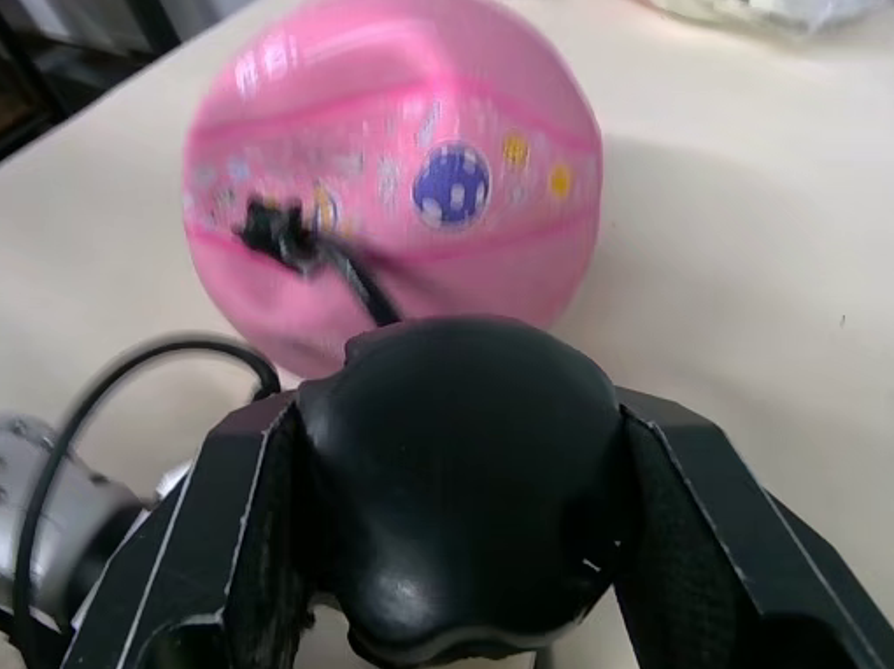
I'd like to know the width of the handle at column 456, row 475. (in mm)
about 35 mm
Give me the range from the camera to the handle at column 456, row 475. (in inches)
about 2.9 in
